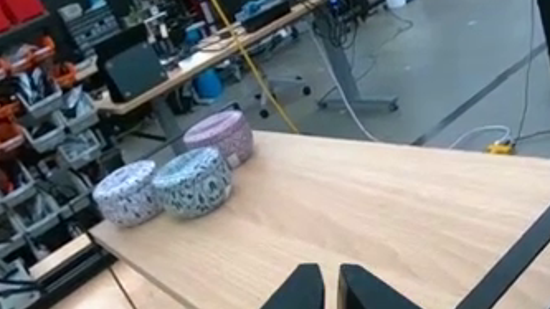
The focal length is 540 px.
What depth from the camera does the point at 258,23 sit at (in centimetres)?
286.4

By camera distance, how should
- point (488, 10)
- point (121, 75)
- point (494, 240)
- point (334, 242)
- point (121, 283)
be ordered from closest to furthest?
point (494, 240)
point (334, 242)
point (121, 283)
point (121, 75)
point (488, 10)

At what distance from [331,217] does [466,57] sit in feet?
11.090

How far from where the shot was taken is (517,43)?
3289mm

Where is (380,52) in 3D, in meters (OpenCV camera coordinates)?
(0.834, -0.802, 4.286)

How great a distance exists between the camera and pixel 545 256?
0.244 metres

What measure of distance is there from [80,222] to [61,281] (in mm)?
1735

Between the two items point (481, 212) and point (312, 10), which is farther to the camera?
point (312, 10)

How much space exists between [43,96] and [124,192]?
2004 mm

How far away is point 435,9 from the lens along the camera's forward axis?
4727 millimetres

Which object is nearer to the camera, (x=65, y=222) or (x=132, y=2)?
(x=65, y=222)

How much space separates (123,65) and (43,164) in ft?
1.820

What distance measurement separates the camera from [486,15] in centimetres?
401.7

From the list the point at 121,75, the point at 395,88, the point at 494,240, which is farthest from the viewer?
the point at 395,88

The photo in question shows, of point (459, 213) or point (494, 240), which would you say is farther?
point (459, 213)

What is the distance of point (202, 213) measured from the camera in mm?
429

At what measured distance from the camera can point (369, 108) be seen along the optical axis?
333.9 cm

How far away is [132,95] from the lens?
7.758ft

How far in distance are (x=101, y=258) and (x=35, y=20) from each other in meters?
1.772

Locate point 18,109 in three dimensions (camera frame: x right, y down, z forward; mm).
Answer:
(-1071, -184, 2235)

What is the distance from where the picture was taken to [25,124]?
223.7 cm

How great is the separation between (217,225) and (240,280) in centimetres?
8.6

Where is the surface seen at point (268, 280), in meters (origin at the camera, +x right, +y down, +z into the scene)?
(-0.004, 0.075, 0.315)
